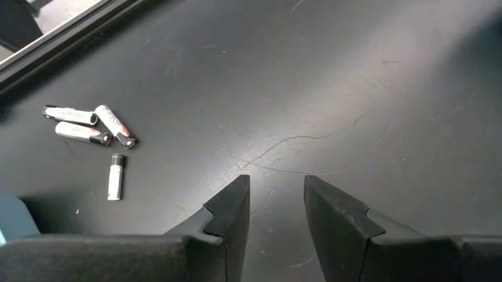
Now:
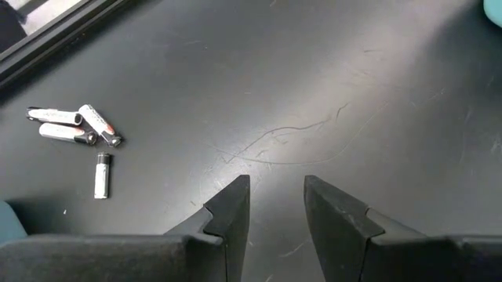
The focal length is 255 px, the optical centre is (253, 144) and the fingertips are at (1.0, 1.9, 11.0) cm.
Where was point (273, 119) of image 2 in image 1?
[288, 127]
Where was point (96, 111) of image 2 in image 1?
[111, 112]
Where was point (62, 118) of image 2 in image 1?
[78, 118]
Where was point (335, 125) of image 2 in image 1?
[351, 136]
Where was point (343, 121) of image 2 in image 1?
[360, 132]
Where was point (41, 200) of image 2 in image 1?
[54, 198]
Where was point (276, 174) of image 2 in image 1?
[290, 183]
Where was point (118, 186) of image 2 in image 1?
[131, 188]
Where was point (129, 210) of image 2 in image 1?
[141, 213]
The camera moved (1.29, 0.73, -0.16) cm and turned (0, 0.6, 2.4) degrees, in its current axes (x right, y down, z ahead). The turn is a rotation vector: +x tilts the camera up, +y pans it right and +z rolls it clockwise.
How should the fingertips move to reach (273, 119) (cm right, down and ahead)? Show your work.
In image 1: (288, 127)
Lens distortion: small
Corrected for the turn = (288, 127) rotated by (0, -0.6, -2.4) degrees = (285, 126)
Shift in x = 285 − 273 = 12 px
Pixels from centre = 285 − 253 = 32 px
Depth = (focal length × move right − pixels from centre × move ahead) / shift = (255 × 1.29 − 32 × (-0.16)) / 12 = (328.95 − (-5.12)) / 12 = 334.07 / 12 = 27.8 cm
Right of the camera = (x − centre x) × depth / focal length = (273 − 253) × 27.8 / 255 = 2.2 cm
Down from the camera = (y − centre y) × depth / focal length = (119 − 144) × 27.8 / 255 = -2.7 cm
From the fingertips = (right, down, depth) − fingertips = (2.2, -2.7, 27.8) − (1.0, 1.9, 11.0) = (1.2, -4.6, 16.8) cm
Between the fingers? no
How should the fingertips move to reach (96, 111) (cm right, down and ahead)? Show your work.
In image 1: (111, 112)
Lens distortion: small, but the point shifts too little to triangulate reliably
Estimated depth ≈ 26.8 cm
Right of the camera ≈ -16.8 cm
Down from the camera ≈ -3.5 cm
From the fingertips = (right, down, depth) − fingertips = (-16.8, -3.5, 26.8) − (1.0, 1.9, 11.0) = (-17.8, -5.4, 15.8) cm
Between the fingers? no
